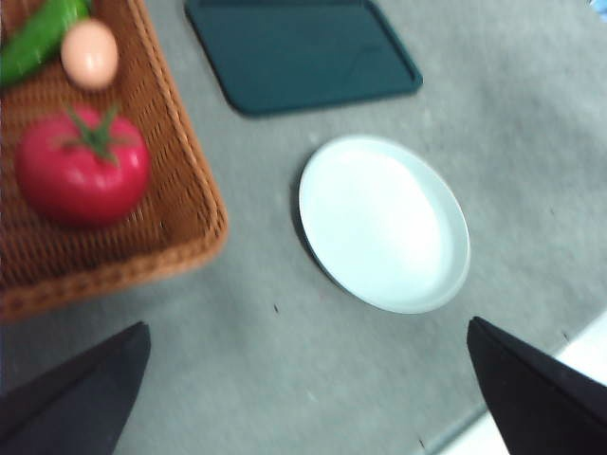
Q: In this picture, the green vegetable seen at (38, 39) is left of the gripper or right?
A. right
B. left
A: B.
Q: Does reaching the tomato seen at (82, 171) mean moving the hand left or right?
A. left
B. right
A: A.
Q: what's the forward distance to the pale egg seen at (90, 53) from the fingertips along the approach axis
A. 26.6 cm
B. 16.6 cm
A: A.
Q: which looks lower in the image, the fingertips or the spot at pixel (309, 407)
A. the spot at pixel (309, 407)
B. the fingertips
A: A.
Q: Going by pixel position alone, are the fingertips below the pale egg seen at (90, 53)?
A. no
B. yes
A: B.
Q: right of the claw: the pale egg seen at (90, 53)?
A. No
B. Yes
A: A.
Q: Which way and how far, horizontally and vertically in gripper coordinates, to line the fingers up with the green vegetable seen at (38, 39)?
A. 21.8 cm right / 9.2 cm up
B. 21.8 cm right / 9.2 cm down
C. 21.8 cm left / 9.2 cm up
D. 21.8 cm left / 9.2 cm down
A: C.
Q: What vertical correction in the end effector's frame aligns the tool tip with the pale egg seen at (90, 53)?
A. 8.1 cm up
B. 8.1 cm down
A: A.
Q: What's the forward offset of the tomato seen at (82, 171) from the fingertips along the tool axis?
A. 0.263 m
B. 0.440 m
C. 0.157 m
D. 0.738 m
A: C.
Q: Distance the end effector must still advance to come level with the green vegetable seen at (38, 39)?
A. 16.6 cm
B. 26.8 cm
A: B.
